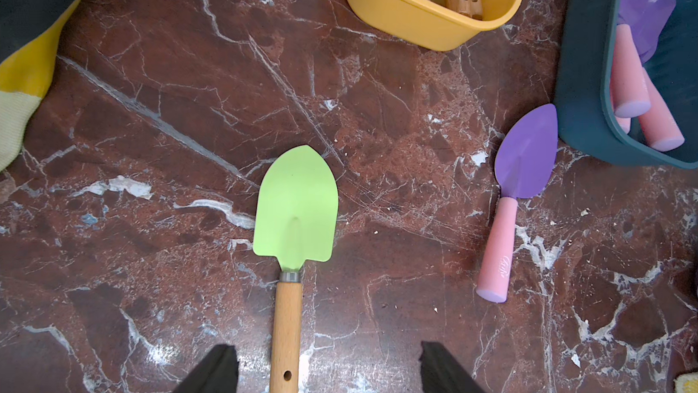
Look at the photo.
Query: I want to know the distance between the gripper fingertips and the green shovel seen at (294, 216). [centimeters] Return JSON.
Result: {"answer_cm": 17}
